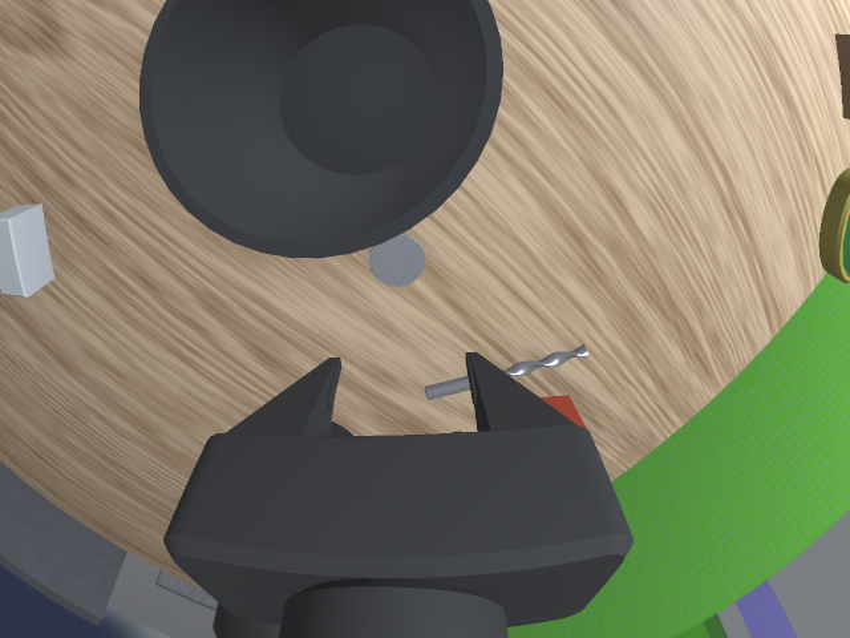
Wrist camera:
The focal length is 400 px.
Lining the jaws up with the block @ [24, 251] requires a translation of 20.5 cm to the left and 6.0 cm up.
The approach depth from the fingertips to the coin is about 3.4 cm.
The lateral shift required before the jaws line up with the drill bit is 5.7 cm to the right.
For alignment with the mug, the direction of travel is left.
The separation between the fingertips and point [96, 400] measures 22.9 cm.
